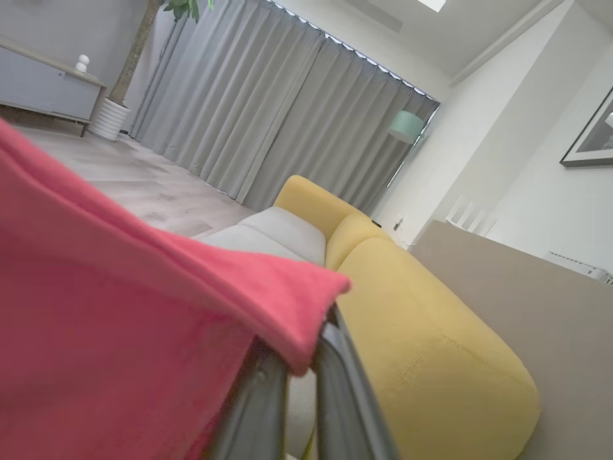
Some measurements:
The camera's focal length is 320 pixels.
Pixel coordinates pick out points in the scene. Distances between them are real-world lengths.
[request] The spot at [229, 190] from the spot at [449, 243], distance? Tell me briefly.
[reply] Best guess: 2.78 m.
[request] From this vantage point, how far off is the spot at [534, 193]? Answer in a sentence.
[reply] The camera is 1.47 m from the spot at [534, 193].
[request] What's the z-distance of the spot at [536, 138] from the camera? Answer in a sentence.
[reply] The spot at [536, 138] sits about 1.65 m away.
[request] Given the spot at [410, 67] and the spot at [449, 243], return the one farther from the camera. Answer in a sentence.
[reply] That would be the spot at [410, 67].
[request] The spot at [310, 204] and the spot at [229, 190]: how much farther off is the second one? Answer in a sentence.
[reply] My estimate is 0.87 m.
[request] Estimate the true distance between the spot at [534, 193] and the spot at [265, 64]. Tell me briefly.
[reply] approx 2.96 m
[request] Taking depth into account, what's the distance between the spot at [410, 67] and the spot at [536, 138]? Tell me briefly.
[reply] Roughly 2.07 m.
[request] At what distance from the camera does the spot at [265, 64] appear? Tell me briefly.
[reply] 3.48 m, roughly.
